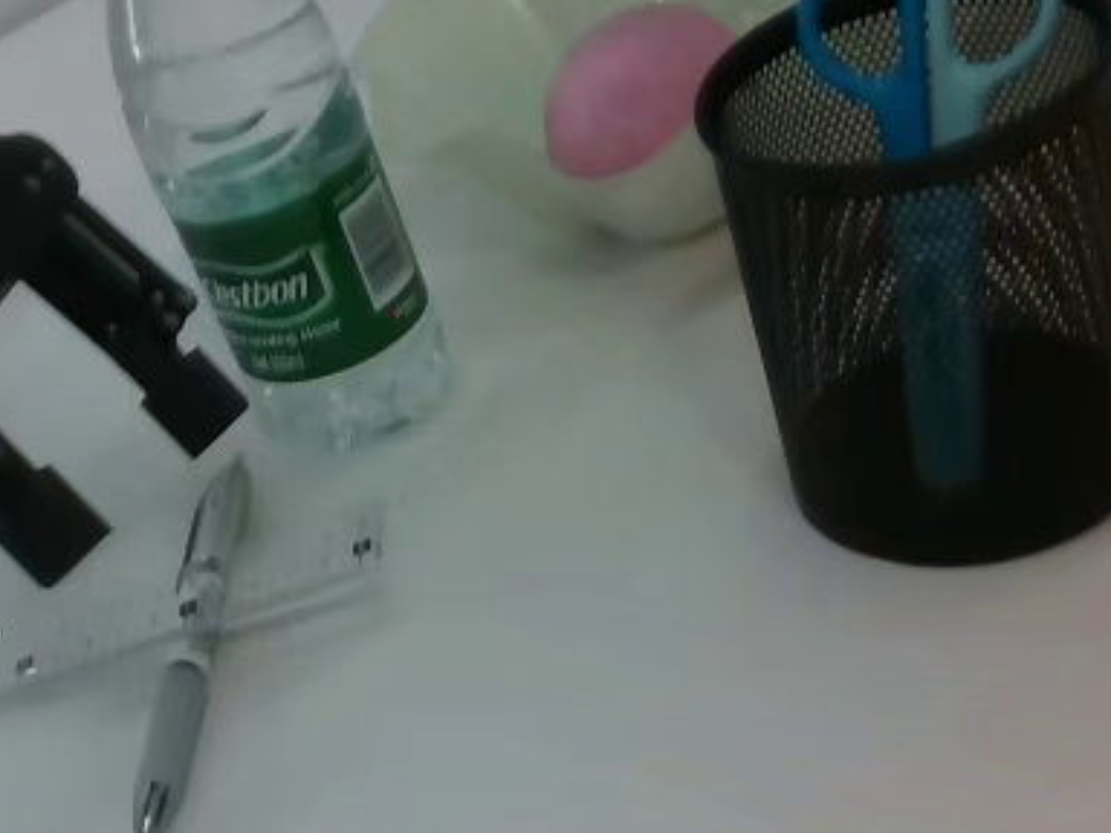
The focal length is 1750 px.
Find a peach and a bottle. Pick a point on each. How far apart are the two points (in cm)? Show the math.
Peach: pixel (637, 88), depth ≈ 49.7 cm
Bottle: pixel (276, 209), depth ≈ 45.0 cm
Gap in the image plane ≈ 10.9 cm
Depth gap = 49.7 − 45.0 = 4.7 cm
Total distance = √(gap in the image plane² + depth gap²) = √(10.9² + 4.7²) = 11.9 cm
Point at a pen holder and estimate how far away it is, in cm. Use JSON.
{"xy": [970, 383], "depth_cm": 35.3}
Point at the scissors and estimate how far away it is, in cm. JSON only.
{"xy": [915, 33], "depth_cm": 36.6}
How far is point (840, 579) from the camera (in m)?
0.392
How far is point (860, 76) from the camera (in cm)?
37.7
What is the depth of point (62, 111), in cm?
80.5
